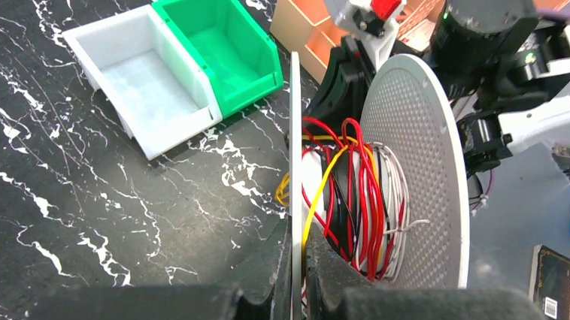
**If x were measured leftward from the right edge, which of the white round perforated plastic spool and the image centre would have the higher x, the object or the centre? Answer in JSON.**
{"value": "the centre"}

**As a diptych made by cutting this image in two, which panel shows the white round perforated plastic spool, left or right? Answer in JSON.**
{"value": "right"}

